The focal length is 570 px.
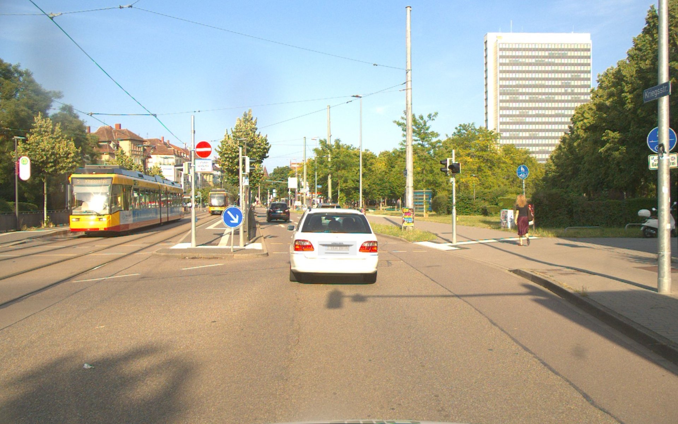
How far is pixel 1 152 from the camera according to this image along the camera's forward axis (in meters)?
49.5

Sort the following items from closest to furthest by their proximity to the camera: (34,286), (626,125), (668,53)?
(668,53), (34,286), (626,125)

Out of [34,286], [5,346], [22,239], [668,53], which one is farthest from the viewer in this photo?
[22,239]

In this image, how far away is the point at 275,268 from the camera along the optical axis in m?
13.7

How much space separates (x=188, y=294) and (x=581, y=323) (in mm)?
6095

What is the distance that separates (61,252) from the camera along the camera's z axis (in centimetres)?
1813

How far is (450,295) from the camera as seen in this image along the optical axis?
32.1 feet

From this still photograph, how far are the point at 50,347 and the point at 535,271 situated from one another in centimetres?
920

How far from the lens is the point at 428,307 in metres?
8.62

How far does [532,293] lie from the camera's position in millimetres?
9793

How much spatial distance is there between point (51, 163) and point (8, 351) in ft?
93.5

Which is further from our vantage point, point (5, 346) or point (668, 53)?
point (668, 53)

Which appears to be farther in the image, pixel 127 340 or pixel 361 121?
pixel 361 121

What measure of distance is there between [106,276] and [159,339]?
20.7 feet

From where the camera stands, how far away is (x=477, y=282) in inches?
435

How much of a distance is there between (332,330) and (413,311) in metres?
1.69

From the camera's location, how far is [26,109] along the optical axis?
46.8m

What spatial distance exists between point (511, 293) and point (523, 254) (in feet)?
21.2

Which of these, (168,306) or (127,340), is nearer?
(127,340)

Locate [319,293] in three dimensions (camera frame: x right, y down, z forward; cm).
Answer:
(-43, 141, 994)

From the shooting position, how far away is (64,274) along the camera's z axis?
12268 millimetres

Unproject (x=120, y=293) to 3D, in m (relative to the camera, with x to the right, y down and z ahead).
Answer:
(-3.80, 1.38, 9.68)

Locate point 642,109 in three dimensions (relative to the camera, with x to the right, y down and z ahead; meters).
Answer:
(16.59, -5.27, 31.71)
